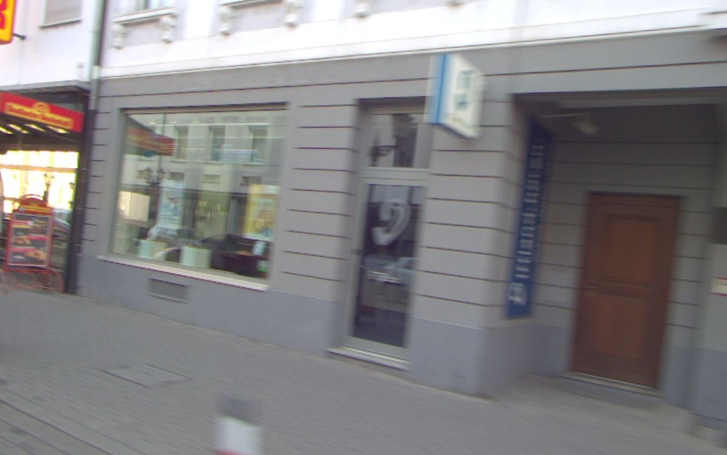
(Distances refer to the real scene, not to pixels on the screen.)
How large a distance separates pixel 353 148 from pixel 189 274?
3.51m

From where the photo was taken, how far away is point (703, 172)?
23.7 ft

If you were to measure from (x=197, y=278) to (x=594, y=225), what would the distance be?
5.88 m

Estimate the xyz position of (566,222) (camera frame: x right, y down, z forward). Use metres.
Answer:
(2.81, -0.07, 8.11)

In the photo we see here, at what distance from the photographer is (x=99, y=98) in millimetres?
11130

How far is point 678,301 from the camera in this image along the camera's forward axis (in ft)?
23.8

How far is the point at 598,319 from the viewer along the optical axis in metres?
7.93

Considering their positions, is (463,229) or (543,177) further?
(543,177)

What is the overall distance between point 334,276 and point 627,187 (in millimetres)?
4027

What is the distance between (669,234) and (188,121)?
808cm

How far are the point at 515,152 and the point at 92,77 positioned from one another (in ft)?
27.2

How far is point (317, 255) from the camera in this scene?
26.0 ft

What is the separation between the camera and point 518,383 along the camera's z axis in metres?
7.52

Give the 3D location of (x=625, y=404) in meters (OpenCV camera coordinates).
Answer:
(3.23, 2.08, 7.04)

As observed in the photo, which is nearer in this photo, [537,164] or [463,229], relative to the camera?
[463,229]

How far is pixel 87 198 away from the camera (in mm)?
11017

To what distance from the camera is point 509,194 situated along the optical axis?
22.4ft

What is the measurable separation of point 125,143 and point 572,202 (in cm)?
772

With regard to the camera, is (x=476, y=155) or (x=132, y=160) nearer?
(x=476, y=155)

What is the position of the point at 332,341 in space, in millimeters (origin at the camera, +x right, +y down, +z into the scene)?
(-396, 1453, 7775)

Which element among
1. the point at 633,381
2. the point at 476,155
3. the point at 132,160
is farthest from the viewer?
the point at 132,160

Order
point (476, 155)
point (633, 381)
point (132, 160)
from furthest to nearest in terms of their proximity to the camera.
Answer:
point (132, 160)
point (633, 381)
point (476, 155)

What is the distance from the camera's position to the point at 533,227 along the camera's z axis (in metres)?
7.73
